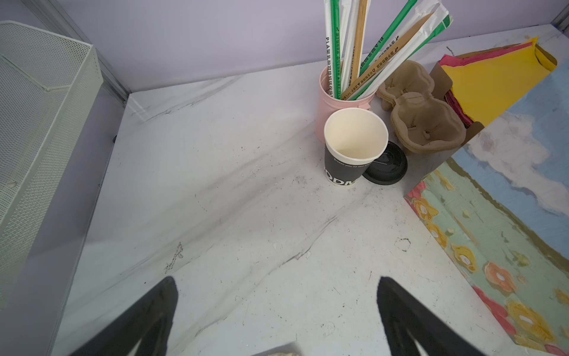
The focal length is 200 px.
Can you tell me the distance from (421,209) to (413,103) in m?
0.184

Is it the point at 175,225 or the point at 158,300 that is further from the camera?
the point at 175,225

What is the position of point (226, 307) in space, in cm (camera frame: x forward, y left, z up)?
(30.1, 7.9, -18.6)

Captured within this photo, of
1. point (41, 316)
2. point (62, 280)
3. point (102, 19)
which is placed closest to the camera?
point (41, 316)

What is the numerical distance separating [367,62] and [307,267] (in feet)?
1.059

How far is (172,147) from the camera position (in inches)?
17.48

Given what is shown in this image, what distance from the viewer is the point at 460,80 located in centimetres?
39.2

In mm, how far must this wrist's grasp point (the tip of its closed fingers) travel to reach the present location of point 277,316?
241

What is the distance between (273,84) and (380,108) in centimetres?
25.8

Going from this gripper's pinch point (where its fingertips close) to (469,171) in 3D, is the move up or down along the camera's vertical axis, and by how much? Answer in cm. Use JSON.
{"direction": "up", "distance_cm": 5.4}

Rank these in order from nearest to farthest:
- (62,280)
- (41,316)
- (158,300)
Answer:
(158,300) → (41,316) → (62,280)

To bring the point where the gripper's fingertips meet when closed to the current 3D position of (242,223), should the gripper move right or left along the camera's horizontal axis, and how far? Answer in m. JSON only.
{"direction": "left", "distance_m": 0.065}

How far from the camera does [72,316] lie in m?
0.315

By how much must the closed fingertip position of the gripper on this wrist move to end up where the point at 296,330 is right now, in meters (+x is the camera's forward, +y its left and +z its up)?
(0.187, -0.026, -0.153)

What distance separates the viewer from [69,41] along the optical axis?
290 millimetres

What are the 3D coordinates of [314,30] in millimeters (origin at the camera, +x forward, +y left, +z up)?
(491, -86, 331)

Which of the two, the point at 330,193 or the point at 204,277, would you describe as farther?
the point at 330,193

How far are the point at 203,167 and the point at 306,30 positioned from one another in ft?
1.287

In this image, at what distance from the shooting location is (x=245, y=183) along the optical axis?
15.29 inches

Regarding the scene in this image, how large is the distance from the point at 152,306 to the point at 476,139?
29.8 cm

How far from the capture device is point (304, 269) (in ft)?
1.029

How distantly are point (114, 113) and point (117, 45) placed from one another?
153 millimetres

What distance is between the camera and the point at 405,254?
310mm

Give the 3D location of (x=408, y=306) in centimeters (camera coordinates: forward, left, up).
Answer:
(7.4, -4.8, -4.5)

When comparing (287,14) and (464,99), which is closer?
(464,99)

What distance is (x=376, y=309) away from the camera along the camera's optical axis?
283 millimetres

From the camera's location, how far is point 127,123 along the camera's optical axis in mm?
488
